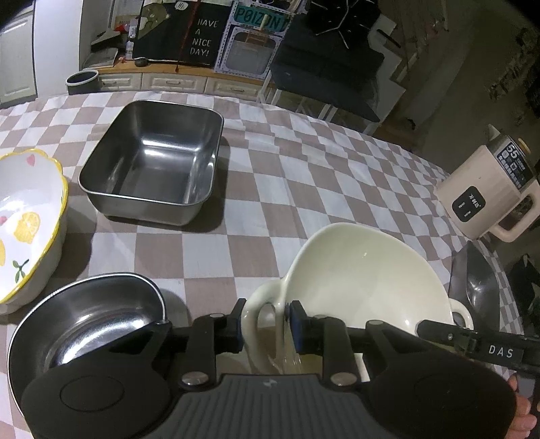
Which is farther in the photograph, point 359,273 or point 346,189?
point 346,189

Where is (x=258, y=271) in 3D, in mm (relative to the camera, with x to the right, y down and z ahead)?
(-9, 20, 208)

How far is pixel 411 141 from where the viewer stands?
2.340 metres

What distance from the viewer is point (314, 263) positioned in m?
0.189

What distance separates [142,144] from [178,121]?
0.047 metres

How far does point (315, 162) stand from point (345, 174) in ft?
0.159

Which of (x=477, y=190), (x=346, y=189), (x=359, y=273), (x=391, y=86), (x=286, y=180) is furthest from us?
(x=391, y=86)

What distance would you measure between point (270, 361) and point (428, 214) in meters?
0.384

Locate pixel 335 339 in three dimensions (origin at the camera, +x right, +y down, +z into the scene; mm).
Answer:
(23, 33, 84)

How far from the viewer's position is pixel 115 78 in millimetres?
1249

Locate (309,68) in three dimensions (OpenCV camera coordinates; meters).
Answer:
(0.287, -1.275, 1.459)

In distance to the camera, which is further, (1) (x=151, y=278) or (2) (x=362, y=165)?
(2) (x=362, y=165)

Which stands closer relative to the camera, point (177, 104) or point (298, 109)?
point (177, 104)

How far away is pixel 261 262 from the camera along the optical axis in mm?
214

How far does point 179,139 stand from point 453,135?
2.812m

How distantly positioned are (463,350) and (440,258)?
218 mm

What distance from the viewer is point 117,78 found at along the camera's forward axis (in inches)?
49.27

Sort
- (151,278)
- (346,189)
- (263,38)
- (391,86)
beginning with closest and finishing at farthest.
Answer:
1. (151,278)
2. (346,189)
3. (263,38)
4. (391,86)

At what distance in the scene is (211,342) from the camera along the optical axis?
80 mm

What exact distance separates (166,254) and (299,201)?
0.150 m

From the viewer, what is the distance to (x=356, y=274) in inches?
8.39

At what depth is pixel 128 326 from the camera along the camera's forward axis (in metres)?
0.142

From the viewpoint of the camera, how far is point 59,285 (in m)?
0.140
